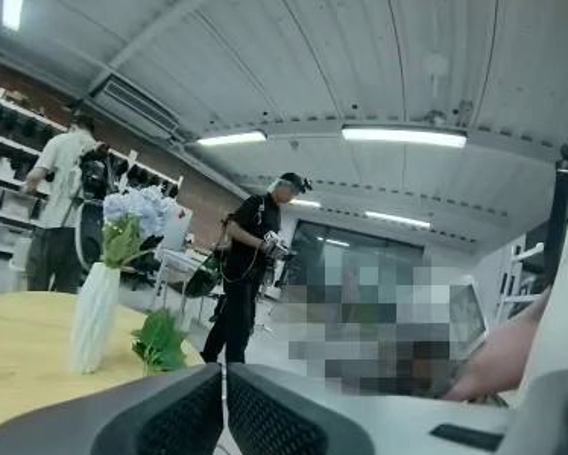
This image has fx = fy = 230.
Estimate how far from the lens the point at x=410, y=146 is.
2.81 meters
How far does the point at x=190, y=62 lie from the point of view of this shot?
2.18 meters
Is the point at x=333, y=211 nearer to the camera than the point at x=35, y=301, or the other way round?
the point at x=35, y=301
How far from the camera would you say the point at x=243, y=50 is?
1.98 meters
